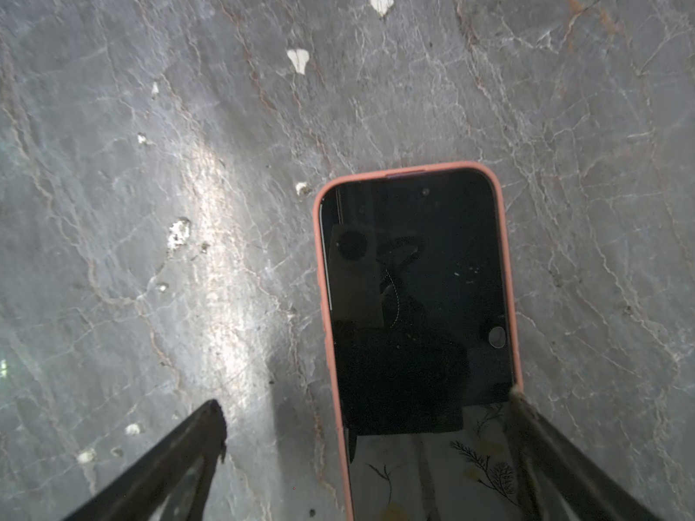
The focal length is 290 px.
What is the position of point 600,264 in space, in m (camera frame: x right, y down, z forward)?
(0.111, 0.001, 0.124)

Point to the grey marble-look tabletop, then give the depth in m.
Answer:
(115, 226), 0.123 m

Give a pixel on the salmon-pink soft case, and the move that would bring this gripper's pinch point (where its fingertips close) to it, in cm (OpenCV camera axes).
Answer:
(324,316), offset (-1.3, -2.7, 2.2)

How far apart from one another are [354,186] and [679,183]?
14.5cm

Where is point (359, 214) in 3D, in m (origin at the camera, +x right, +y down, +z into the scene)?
(0.005, -0.017, 0.114)

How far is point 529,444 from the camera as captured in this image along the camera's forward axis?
0.08 metres

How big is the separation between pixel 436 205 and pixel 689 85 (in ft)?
0.42

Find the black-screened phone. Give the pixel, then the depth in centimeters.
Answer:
(417, 293), 11.8 centimeters

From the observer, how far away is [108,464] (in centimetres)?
12.7

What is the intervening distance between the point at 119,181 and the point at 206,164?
35mm

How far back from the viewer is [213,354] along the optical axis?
0.410ft

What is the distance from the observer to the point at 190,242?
0.12 meters

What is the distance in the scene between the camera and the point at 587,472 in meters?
0.06

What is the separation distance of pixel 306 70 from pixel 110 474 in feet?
0.57

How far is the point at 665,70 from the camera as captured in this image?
12.0 centimetres

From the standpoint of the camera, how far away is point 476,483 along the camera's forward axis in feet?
0.41

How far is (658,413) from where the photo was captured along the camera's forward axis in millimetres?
126
